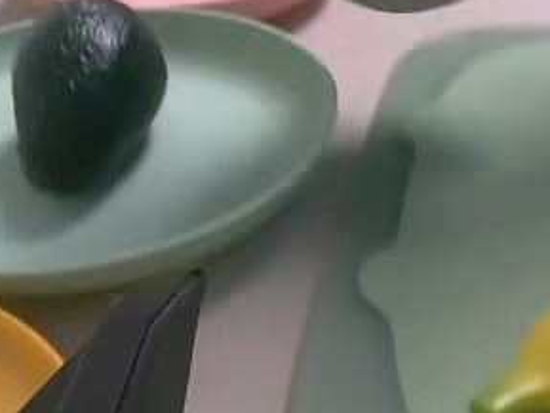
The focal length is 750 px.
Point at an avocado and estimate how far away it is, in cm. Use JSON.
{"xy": [88, 63], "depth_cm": 27.8}
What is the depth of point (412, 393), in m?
0.220
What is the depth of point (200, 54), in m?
0.365
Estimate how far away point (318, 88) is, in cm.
31.7
